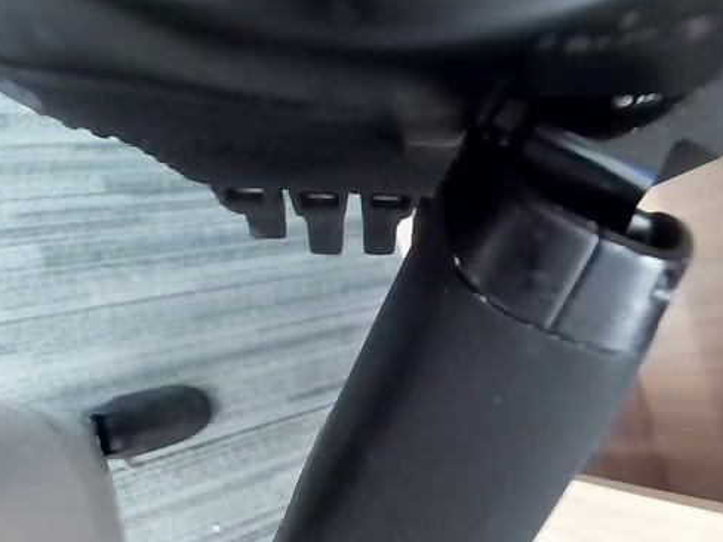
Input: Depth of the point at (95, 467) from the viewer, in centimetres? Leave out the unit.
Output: 17.3
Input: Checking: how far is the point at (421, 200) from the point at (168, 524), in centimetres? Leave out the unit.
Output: 56.0
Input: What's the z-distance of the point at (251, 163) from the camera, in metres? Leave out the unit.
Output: 0.076
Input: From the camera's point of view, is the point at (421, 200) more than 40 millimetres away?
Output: Yes
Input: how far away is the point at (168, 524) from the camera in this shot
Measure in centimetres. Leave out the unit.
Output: 50.0
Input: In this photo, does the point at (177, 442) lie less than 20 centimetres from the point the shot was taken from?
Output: No
